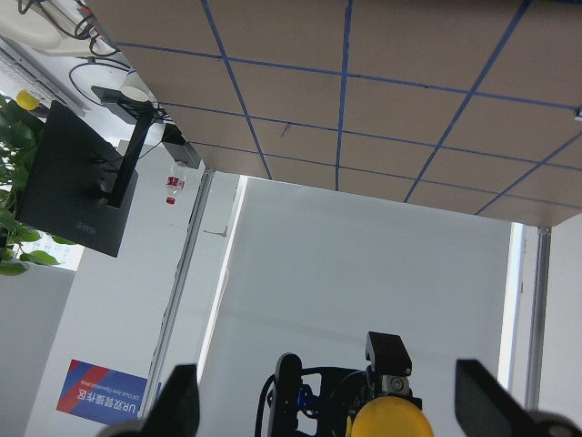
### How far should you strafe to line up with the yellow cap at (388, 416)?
1.9 inches to the right.

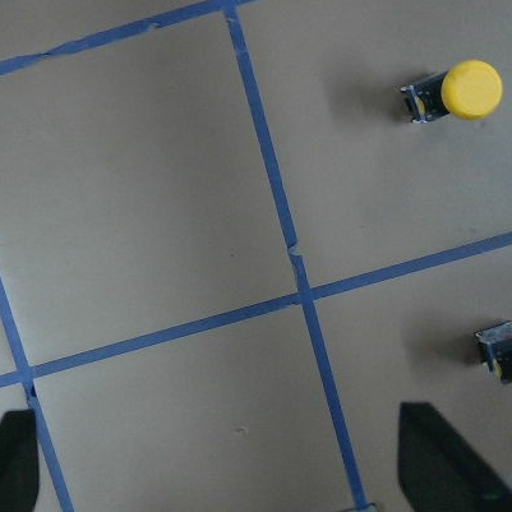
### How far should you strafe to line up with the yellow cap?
7.2 inches to the right.

